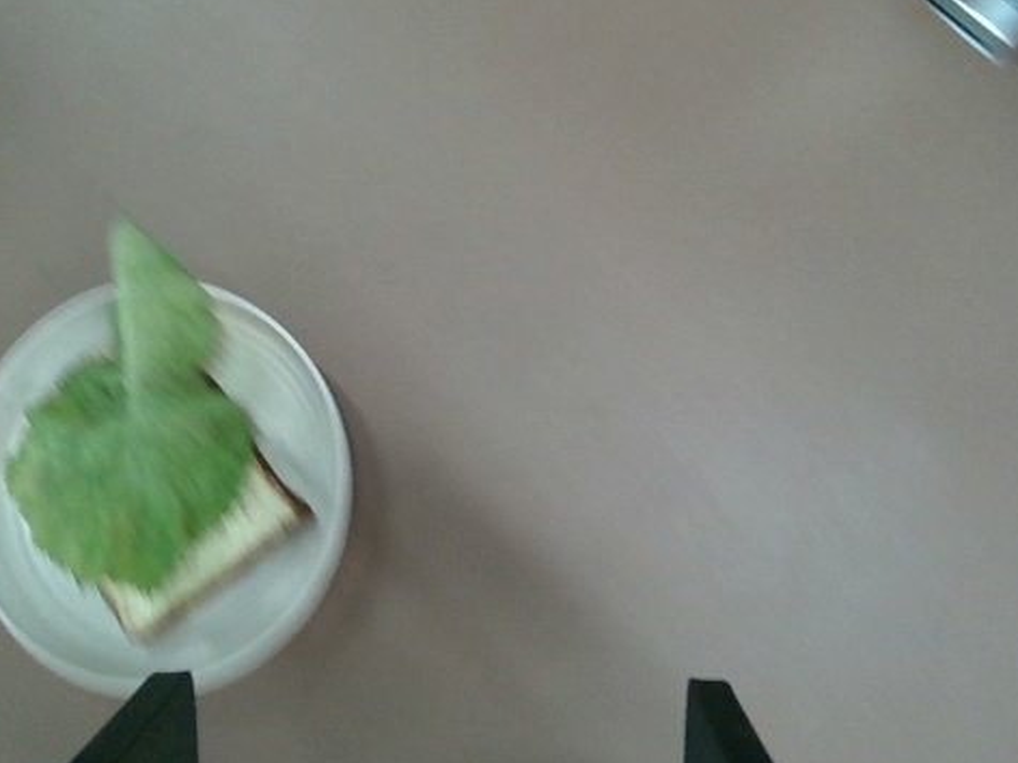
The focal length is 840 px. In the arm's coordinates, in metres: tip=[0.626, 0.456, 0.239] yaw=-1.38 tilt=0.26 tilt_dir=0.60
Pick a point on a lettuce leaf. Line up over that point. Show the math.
Lettuce leaf: at (126, 466)
Going straight down, the gripper lands at: (531, 582)
Offset right in the picture ≈ -0.181 m
Offset up in the picture ≈ 0.056 m
Picture right, in the arm's axes = (cos(yaw), sin(yaw)) = (cos(-1.38), sin(-1.38)) = (0.190, -0.982)
Picture up, in the arm's axes = (-sin(yaw), cos(yaw)) = (0.982, 0.190)
Move = offset right · picture right + offset up · picture up = -0.181 · (0.190, -0.982) + 0.056 · (0.982, 0.190) = (0.021, 0.188) m
New position = tip + move = (0.626, 0.456) + (0.021, 0.188) = (0.647, 0.644) m
Length of the move = √(0.021² + 0.188²) = 0.189 m
Lined up already (within 0.02 m)? 0.189 ≥ 0.02, so no
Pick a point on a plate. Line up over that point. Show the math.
Plate: at (59, 619)
Going straight down, the gripper lands at: (531, 582)
Offset right in the picture ≈ -0.233 m
Offset up in the picture ≈ -0.017 m
Picture right, in the arm's axes = (cos(yaw), sin(yaw)) = (cos(-1.38), sin(-1.38)) = (0.190, -0.982)
Picture up, in the arm's axes = (-sin(yaw), cos(yaw)) = (0.982, 0.190)
Move = offset right · picture right + offset up · picture up = -0.233 · (0.190, -0.982) + (-0.017) · (0.982, 0.190) = (-0.061, 0.226) m
New position = tip + move = (0.626, 0.456) + (-0.061, 0.226) = (0.565, 0.682) m
Length of the move = √((-0.061)² + 0.226²) = 0.234 m
Lined up already (within 0.02 m)? 0.234 ≥ 0.02, so no
